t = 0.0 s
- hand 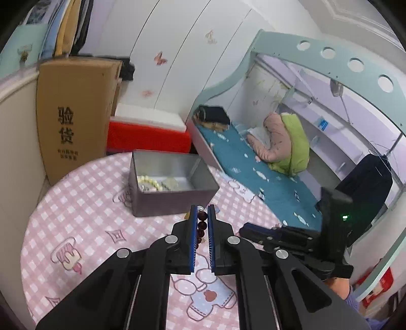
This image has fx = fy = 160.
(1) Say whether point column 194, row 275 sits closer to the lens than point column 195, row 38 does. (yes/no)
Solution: Yes.
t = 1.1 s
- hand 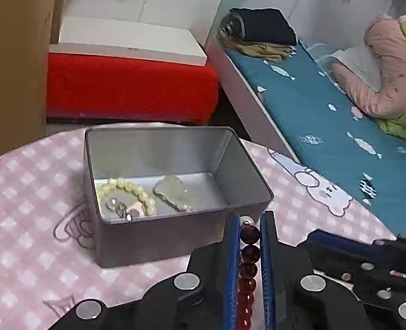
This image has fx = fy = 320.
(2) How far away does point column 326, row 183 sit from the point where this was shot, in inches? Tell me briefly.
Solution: Roughly 16.2 inches.
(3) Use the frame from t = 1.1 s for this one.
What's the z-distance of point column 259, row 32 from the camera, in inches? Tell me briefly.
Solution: I'd estimate 53.5 inches.
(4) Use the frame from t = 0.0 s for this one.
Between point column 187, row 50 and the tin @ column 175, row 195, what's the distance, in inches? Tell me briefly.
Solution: Approximately 56.9 inches.
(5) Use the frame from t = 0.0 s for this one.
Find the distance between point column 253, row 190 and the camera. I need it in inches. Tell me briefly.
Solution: Maybe 39.9 inches.
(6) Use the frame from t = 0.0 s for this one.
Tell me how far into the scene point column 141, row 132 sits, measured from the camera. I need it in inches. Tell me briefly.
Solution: 46.3 inches, roughly.
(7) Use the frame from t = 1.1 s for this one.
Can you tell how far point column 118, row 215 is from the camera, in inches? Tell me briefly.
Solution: About 11.2 inches.
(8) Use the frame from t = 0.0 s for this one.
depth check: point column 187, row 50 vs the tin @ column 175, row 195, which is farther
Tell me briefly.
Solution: Point column 187, row 50.
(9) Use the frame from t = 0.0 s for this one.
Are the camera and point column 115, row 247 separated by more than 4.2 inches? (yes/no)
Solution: Yes.
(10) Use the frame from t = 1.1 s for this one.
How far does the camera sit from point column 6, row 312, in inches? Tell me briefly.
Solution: It's roughly 7.4 inches from the lens.
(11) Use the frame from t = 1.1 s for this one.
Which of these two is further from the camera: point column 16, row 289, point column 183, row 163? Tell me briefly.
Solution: Point column 183, row 163 is further away.
